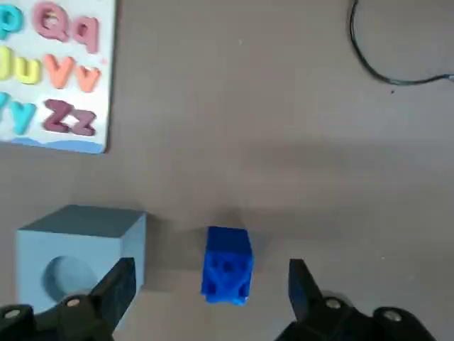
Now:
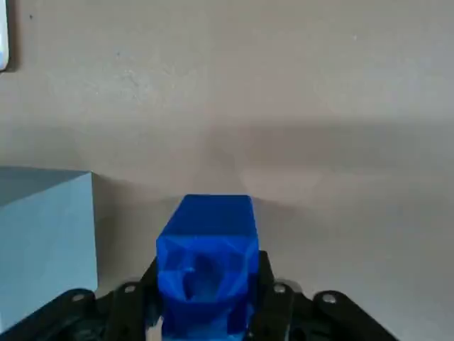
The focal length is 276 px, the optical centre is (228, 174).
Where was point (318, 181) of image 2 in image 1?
[279, 221]
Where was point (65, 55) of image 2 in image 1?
[137, 146]
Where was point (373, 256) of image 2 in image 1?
[310, 265]
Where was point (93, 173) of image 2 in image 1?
[147, 213]
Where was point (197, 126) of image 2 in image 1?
[211, 188]
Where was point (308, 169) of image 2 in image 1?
[274, 214]
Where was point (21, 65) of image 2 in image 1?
[111, 147]
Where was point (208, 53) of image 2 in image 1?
[219, 149]
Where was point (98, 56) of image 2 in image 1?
[157, 147]
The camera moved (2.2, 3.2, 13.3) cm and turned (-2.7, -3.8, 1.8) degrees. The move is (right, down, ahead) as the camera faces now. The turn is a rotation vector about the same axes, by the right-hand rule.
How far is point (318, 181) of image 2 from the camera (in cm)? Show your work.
Same point in image 1: (279, 221)
Lens distortion: small
Without the rotation = (279, 221) rotated by (2.7, 3.8, -1.8) degrees = (299, 206)
Shift in y = 206 - 181 = 25 px
Pixels from centre = 206 - 174 = 32 px
Depth = (focal length * move down - pixels from centre * move ahead) / shift = (276 * 3.2 - 32 * 13.3) / 25 = (883.2 - 425.6) / 25 = 457.6 / 25 = 18.3 cm
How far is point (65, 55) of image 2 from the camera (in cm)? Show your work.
Same point in image 1: (137, 146)
Lens distortion: small
Without the rotation = (137, 146) rotated by (2.7, 3.8, -1.8) degrees = (155, 136)
Shift in x = 155 - 65 = 90 px
Pixels from centre = 155 - 228 = -73 px
Depth = (focal length * move right - pixels from centre * move ahead) / shift = (276 * 2.2 - (-73) * 13.3) / 90 = (607.2 - (-970.9)) / 90 = 1578.1 / 90 = 17.5 cm
